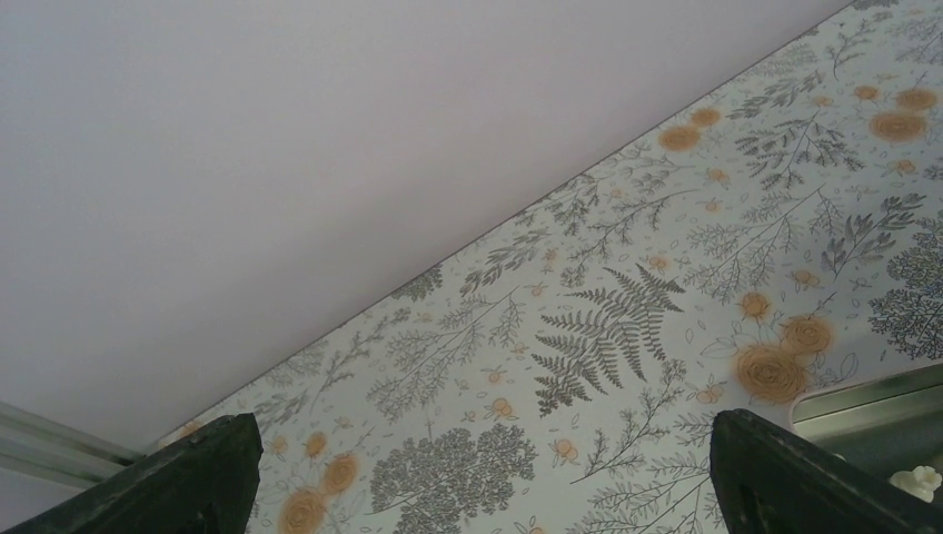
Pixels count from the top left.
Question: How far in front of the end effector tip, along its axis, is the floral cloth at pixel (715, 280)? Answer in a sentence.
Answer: Depth-wise, along the approach, the floral cloth at pixel (715, 280) lies in front of the fingers by 279 mm.

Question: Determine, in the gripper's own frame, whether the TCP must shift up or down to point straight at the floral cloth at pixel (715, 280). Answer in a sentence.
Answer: In the gripper frame, the vertical direction toward the floral cloth at pixel (715, 280) is down.

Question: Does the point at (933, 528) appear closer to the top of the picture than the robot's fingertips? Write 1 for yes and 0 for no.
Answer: 0.

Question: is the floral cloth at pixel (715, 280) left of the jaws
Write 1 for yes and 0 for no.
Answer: 0

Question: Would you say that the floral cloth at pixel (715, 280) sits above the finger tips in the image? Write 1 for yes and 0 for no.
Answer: 1.

